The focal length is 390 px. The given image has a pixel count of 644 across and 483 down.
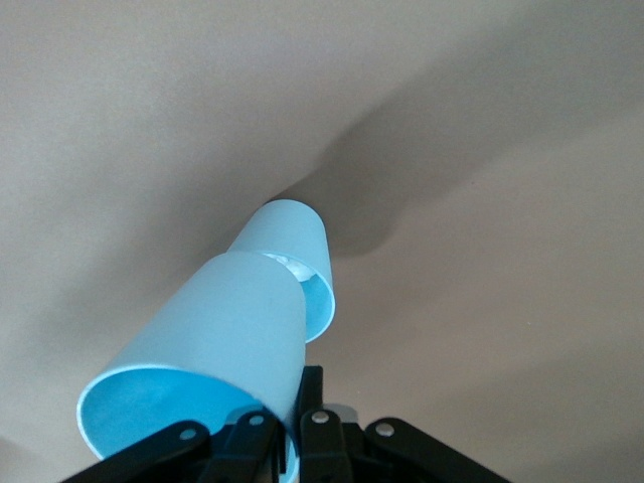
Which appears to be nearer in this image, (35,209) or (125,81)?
(125,81)

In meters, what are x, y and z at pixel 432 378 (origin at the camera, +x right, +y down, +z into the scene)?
(0.105, 0.132, 0.378)

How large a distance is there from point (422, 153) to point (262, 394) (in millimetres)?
191

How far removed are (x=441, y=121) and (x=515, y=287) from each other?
0.15m

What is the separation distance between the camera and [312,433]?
0.357ft

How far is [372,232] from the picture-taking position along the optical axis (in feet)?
0.95

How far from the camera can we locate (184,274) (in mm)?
310

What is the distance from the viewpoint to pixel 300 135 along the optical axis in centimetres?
25.0

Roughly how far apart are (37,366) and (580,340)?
514mm

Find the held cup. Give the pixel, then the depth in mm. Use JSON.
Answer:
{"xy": [211, 341], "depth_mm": 122}

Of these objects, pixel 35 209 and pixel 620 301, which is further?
pixel 620 301

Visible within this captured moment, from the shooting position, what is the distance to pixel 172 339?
0.12 meters

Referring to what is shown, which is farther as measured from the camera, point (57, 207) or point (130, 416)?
point (57, 207)

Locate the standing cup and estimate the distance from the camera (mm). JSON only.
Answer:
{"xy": [302, 242], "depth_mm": 216}

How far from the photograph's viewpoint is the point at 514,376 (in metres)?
0.37

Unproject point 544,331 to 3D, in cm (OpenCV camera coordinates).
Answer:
(19.1, 7.7, 33.6)

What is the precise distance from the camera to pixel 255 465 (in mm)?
89

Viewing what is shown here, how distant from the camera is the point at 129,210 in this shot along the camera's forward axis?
0.921ft

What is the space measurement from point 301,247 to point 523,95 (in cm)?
16.0
